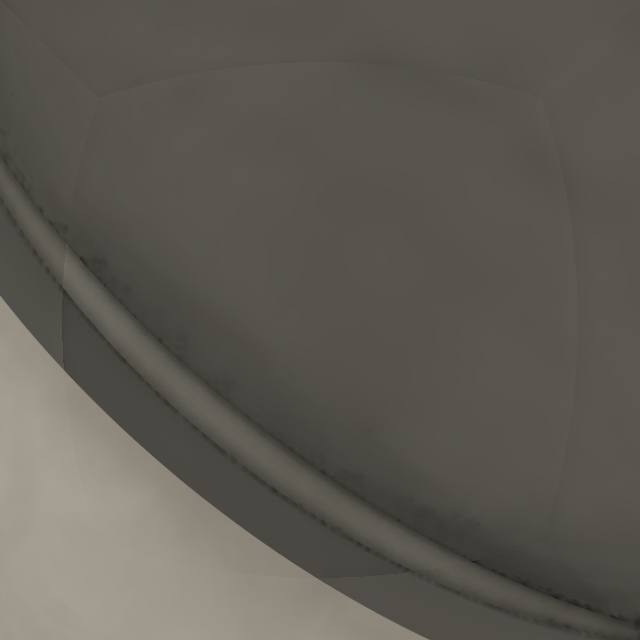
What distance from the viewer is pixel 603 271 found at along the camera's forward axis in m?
0.076

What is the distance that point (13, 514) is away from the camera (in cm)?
48.4

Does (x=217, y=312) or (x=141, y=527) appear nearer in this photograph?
(x=217, y=312)

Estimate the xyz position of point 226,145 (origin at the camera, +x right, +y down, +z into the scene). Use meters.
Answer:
(-0.045, -0.084, 0.138)

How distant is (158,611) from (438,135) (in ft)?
3.171

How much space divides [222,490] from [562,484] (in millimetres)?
256

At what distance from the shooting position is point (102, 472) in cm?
62.2

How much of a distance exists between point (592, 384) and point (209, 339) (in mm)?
411

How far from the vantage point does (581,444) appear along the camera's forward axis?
13.3 cm

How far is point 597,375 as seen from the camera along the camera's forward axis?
10.2 centimetres

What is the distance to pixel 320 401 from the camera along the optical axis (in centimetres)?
32.7

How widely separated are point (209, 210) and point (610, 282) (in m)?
0.206

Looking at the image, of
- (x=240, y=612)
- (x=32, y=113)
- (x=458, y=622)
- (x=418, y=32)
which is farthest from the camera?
(x=240, y=612)

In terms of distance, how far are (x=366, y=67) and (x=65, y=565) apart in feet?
3.397

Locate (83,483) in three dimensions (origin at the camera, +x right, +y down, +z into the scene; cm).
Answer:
(-58.7, 40.6, 59.5)

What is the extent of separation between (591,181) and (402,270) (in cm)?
8.4

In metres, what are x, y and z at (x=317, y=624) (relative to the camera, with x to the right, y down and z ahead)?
(-0.006, 0.761, 0.571)

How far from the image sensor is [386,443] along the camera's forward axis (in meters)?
0.307

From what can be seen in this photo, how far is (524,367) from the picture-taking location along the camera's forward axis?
0.128 m

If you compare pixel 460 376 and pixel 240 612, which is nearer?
pixel 460 376

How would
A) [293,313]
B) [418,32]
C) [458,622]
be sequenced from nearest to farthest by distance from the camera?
[458,622], [418,32], [293,313]

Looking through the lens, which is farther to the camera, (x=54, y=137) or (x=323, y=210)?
(x=54, y=137)

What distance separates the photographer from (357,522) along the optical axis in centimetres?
71.6
